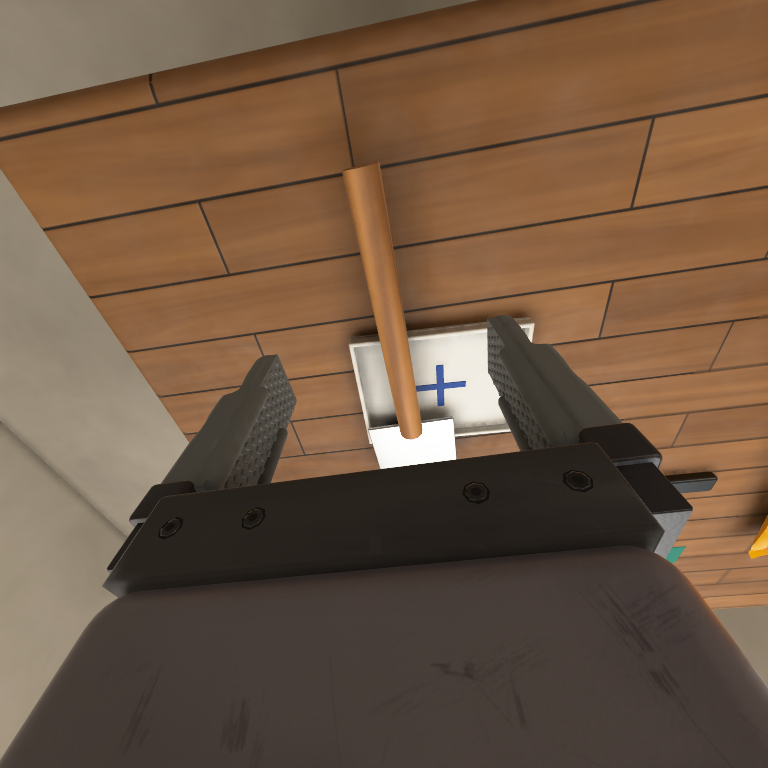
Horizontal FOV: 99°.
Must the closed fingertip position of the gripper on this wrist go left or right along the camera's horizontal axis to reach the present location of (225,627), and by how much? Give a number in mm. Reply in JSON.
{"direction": "left", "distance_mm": 23}

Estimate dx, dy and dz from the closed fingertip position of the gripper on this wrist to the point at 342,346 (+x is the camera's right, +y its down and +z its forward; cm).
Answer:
(-4.4, -2.9, 18.7)

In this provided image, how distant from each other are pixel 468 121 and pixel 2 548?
2.092 m

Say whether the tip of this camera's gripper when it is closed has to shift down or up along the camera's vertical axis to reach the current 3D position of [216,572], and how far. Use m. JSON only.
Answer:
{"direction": "down", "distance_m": 0.043}

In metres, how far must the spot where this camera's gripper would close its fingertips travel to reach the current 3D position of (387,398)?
0.220

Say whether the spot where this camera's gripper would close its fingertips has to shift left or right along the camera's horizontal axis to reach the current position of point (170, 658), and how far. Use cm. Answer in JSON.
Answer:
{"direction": "left", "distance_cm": 3.0}

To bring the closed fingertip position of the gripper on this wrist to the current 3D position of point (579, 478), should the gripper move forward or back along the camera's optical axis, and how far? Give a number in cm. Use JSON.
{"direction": "back", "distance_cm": 9.6}

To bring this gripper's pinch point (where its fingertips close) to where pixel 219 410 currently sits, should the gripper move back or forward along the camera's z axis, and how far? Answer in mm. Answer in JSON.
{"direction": "back", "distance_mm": 36}

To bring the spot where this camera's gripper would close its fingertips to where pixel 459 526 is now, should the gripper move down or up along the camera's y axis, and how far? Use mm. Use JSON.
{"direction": "down", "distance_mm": 34}

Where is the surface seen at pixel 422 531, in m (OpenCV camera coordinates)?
(0.007, 0.025, 0.055)

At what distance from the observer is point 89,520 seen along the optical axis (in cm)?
164.7

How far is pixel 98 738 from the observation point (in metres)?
0.040

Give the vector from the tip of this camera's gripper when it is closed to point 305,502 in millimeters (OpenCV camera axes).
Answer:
(-16, 34, -88)

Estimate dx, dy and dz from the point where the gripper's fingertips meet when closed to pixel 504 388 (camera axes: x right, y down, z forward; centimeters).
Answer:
(4.7, 1.2, -2.5)

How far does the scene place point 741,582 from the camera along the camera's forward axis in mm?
641

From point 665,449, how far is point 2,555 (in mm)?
2169

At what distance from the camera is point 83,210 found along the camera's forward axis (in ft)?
0.879

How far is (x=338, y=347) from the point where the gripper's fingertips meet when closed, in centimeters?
19.6

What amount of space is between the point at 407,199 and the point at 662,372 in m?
0.334

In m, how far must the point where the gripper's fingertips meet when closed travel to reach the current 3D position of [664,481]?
0.109
